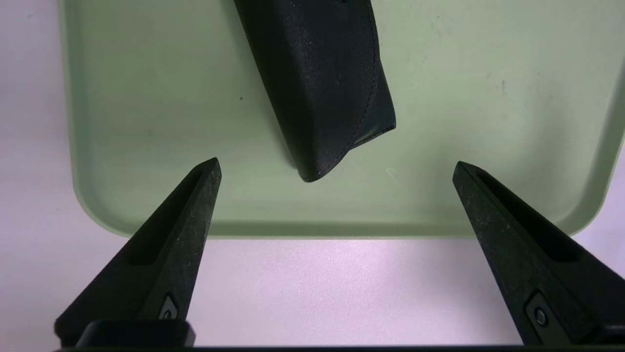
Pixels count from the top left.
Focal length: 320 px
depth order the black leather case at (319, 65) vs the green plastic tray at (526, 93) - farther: The green plastic tray
